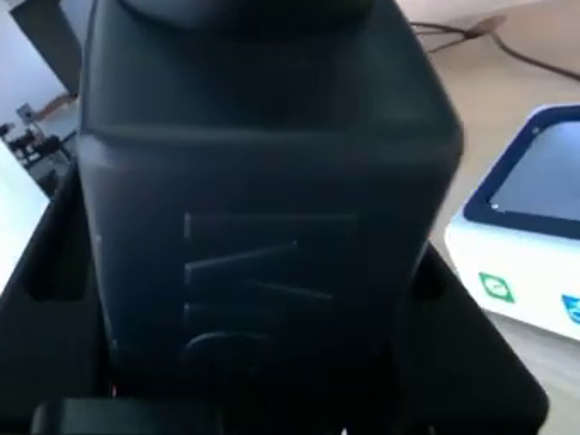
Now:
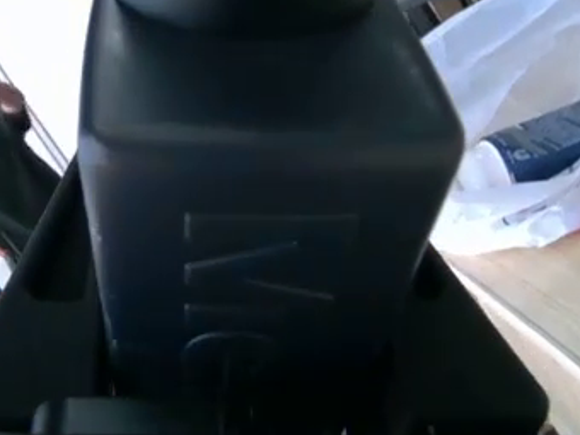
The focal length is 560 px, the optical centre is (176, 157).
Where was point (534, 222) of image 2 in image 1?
hidden
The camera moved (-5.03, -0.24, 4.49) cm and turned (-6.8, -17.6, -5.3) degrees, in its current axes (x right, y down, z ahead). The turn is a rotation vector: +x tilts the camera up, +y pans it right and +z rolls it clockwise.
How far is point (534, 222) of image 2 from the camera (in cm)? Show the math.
Match in image 1: hidden, so can't triangulate
Depth by eye ≈ 35.8 cm
